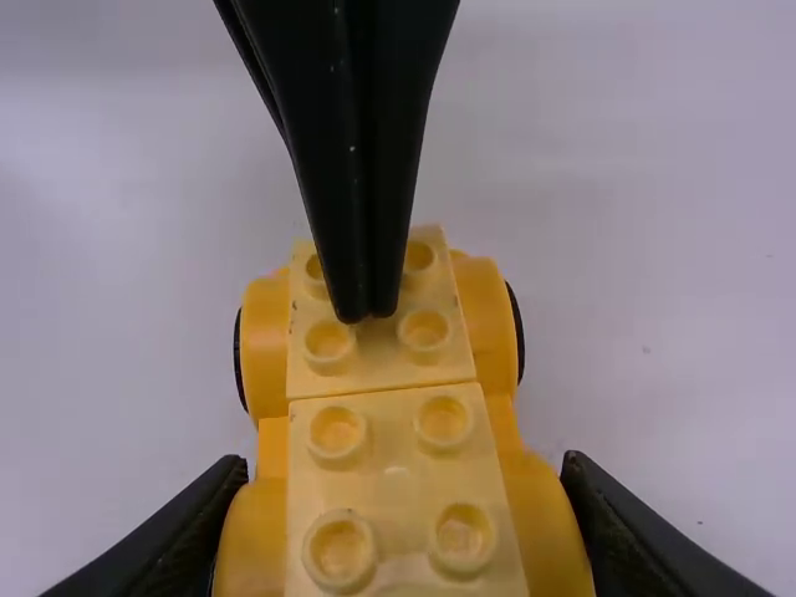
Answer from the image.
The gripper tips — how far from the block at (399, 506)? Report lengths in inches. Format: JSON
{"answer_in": 1.1}

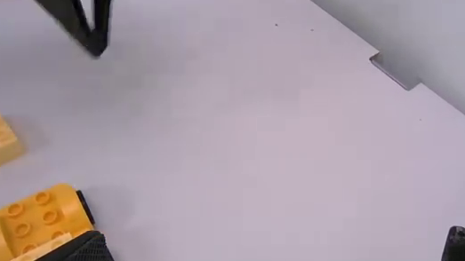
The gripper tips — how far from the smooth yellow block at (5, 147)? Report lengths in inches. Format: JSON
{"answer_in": 10.3}

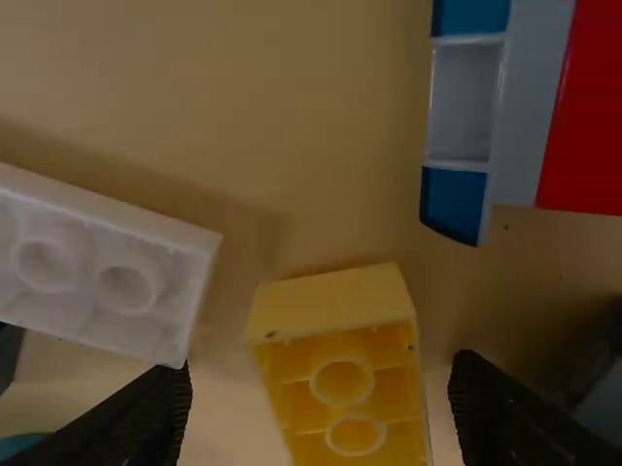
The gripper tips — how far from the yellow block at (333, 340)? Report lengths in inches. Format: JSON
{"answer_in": 1.0}

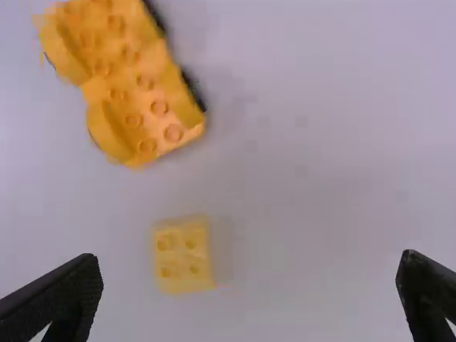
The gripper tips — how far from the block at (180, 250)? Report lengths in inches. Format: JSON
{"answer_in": 3.4}

